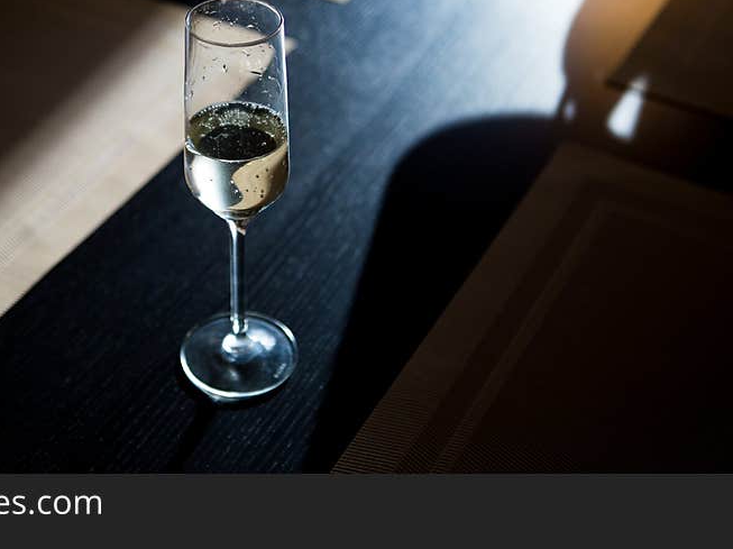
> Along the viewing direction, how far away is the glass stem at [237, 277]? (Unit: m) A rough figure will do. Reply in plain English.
The estimated depth of the glass stem at [237, 277] from the camera is 0.90 m.
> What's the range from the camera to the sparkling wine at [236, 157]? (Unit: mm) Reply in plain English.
From where the picture was taken, the sparkling wine at [236, 157] is about 817 mm away.
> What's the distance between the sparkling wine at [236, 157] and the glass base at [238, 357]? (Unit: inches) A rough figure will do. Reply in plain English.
From the sparkling wine at [236, 157] to the glass base at [238, 357] it is 6 in.
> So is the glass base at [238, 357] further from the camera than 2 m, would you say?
no
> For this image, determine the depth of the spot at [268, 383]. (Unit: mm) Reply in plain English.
In this image, the depth of the spot at [268, 383] is roughly 896 mm.
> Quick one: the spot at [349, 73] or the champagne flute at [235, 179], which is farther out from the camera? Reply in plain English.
Checking the champagne flute at [235, 179] against the spot at [349, 73], the farther from the camera turns out to be the spot at [349, 73].
